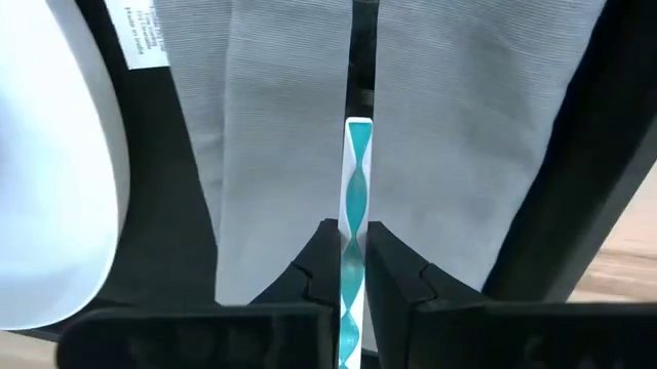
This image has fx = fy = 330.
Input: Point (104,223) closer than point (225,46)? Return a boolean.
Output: False
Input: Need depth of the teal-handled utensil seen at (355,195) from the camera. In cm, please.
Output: Around 9.7 centimeters
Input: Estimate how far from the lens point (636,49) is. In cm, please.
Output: Around 9.6 centimeters
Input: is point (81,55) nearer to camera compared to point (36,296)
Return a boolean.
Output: True
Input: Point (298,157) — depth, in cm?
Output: Around 13.0 centimeters
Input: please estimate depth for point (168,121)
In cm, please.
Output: Around 13.7 centimeters
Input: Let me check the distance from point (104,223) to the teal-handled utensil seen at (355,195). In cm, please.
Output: Around 13.7 centimeters
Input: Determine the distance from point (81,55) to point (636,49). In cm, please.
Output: Around 17.5 centimeters
